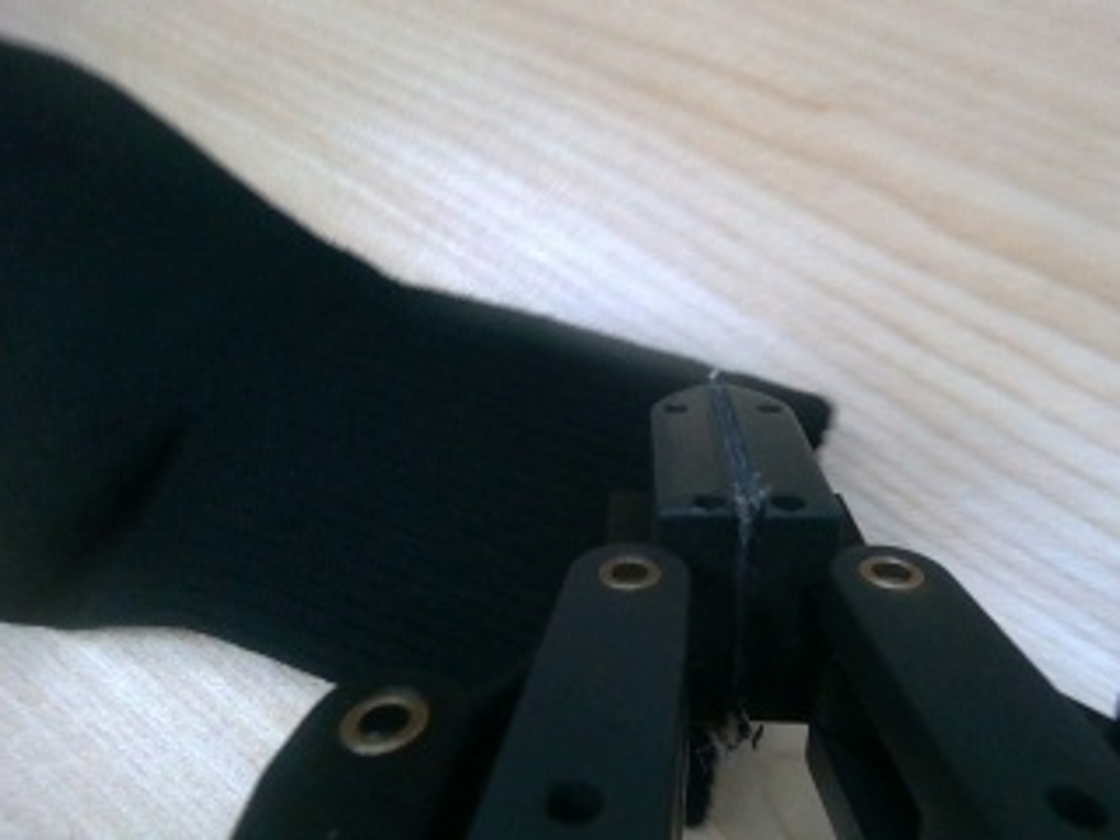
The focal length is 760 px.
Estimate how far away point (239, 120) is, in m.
0.18
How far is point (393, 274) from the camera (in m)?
0.16
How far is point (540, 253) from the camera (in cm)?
16.3
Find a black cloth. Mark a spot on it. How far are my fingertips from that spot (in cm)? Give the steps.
Where the fingertips would meet: pixel (699, 463), depth: about 11.2 cm
Black cloth: pixel (281, 453), depth: about 12.6 cm
Forward = object depth - fingertip depth = 12.6 - 11.2 = 1.4 cm
Right of the fingertips: about -6.8 cm
Down from the fingertips: about -0.1 cm
Total distance = sqrt(forward^2 + right^2 + down^2) = sqrt(1.4^2 + (-6.8)^2 + (-0.1)^2) = 6.9 cm
